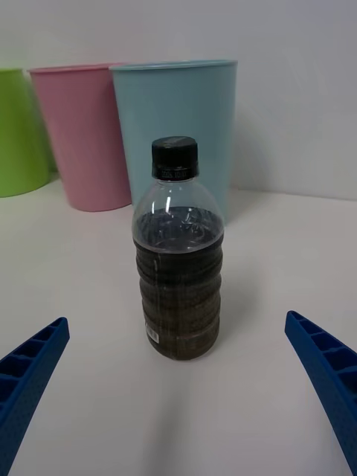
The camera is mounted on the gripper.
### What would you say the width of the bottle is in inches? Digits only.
2.4

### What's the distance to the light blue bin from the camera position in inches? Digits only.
13.4

